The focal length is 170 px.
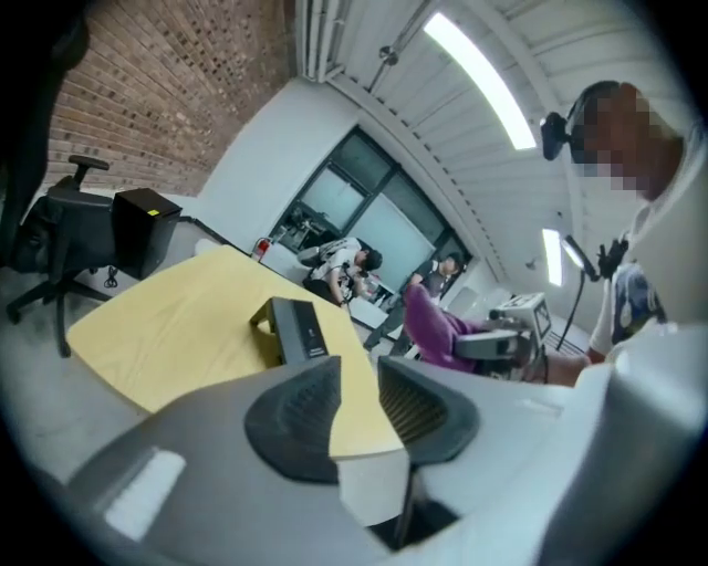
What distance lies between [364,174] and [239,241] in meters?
2.11

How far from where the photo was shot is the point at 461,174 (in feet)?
6.52

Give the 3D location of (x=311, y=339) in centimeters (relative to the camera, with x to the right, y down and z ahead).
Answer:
(-9.1, 13.0, 33.0)

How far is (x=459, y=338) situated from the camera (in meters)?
0.19

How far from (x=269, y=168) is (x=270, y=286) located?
2047 millimetres

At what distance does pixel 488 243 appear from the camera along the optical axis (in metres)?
2.88

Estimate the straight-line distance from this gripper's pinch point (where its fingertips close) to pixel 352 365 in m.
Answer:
0.39

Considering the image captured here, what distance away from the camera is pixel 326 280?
1.50 metres

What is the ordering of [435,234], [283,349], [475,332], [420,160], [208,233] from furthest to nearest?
1. [435,234]
2. [420,160]
3. [208,233]
4. [283,349]
5. [475,332]

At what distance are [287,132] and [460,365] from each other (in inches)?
105.59

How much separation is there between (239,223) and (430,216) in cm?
317.5

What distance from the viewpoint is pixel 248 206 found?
1861 millimetres

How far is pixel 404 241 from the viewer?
292.3 cm

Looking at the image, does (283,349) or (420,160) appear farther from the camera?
(420,160)

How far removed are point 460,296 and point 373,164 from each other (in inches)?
117.74

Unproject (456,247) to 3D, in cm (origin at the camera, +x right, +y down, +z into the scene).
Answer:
(217.6, -65.8, 323.6)

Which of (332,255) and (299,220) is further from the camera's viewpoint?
(299,220)

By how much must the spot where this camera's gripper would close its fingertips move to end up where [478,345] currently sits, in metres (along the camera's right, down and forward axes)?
(0.146, 0.031, 0.062)

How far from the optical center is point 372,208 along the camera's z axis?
2.60m

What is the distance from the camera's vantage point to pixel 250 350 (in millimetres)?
272

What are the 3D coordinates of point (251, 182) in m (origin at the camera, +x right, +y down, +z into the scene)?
(-1.322, -1.217, 1.773)

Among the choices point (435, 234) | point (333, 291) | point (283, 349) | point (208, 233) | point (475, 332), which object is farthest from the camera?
point (435, 234)

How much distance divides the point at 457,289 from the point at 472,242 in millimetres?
1021

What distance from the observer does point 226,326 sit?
0.908 ft

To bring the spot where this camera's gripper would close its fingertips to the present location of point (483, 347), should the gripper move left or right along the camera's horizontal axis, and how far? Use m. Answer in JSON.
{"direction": "right", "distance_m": 0.152}

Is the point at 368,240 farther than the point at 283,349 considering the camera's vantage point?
Yes

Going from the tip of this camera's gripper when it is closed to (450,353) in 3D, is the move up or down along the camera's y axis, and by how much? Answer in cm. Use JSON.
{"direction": "down", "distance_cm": 4.3}
